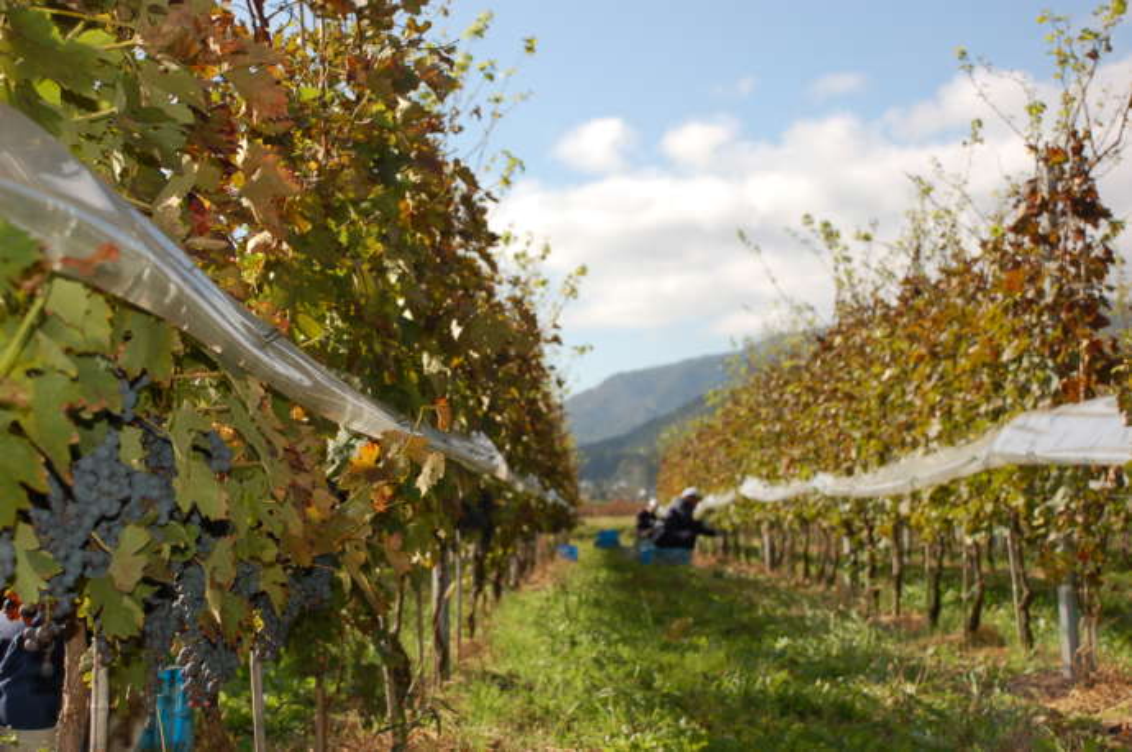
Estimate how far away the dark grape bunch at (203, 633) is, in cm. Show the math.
Edges: (180, 569), (220, 693)
True size ≈ 34.5 cm
Size in pixels = √((220 − 180)² + (693 − 569)²) = 130 px
Focal length ≈ 1030 px
Depth = focal length × true size ÷ size in pixels = 1030 × 34.5 ÷ 130 = 273.3 cm
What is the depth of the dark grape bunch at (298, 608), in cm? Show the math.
Edges: (336, 560), (254, 644)
True size ≈ 37.3 cm
Size in pixels = √((336 − 254)² + (644 − 560)²) = 117 px
Depth = focal length × true size ÷ size in pixels = 1030 × 37.3 ÷ 117 = 328.4 cm
